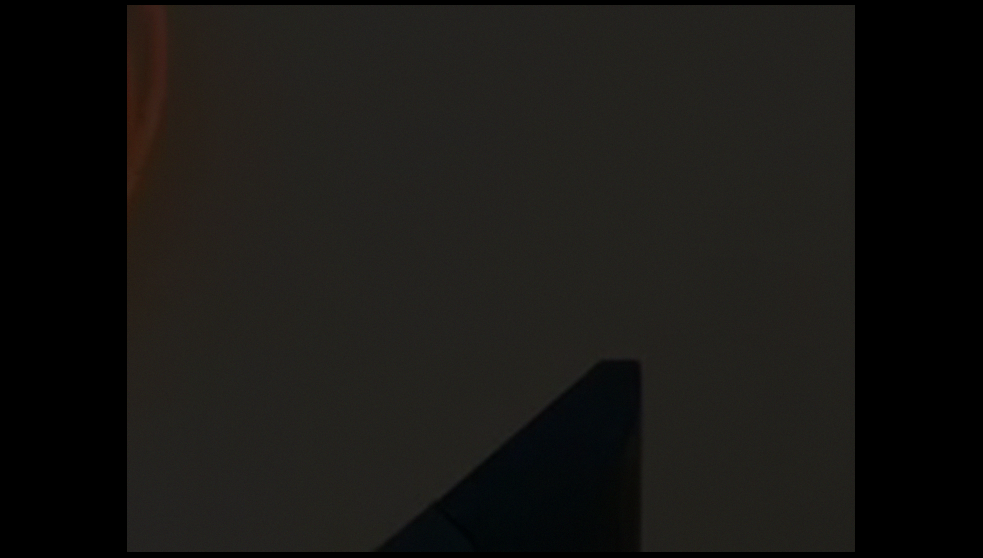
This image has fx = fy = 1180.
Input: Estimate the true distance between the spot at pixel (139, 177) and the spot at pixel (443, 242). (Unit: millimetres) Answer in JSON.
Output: {"answer_mm": 82}
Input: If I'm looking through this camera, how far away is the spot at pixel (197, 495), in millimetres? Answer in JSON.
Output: {"answer_mm": 244}
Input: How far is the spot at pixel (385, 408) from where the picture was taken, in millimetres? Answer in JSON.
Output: {"answer_mm": 236}
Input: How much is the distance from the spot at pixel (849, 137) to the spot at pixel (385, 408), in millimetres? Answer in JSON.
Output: {"answer_mm": 105}
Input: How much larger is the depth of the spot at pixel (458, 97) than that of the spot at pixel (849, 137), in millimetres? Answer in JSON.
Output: {"answer_mm": 39}
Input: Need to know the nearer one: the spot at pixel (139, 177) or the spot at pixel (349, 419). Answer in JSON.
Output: {"answer": "spot at pixel (349, 419)"}
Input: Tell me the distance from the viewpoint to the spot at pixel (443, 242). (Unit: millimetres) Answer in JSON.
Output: {"answer_mm": 248}
